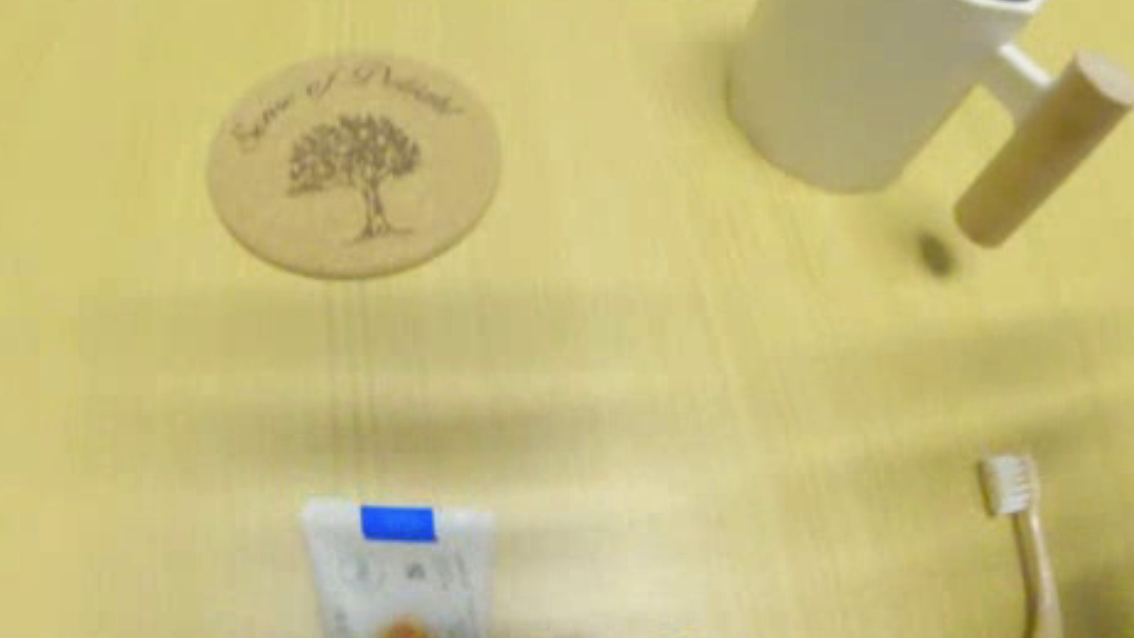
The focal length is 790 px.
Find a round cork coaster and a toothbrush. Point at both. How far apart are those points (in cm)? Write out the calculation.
Round cork coaster: pixel (357, 153), depth ≈ 25.7 cm
Toothbrush: pixel (1012, 472), depth ≈ 21.3 cm
Offset in the image plane ≈ 25.0 cm
Depth offset = 25.7 - 21.3 = 4.4 cm
Total distance = √(offset in the image plane² + depth offset²) = √(25.0² + 4.4²) = 25.4 cm
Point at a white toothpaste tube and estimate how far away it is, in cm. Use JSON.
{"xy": [401, 558], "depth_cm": 19.0}
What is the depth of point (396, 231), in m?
0.24
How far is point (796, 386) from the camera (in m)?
0.23
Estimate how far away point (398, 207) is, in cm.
24.9
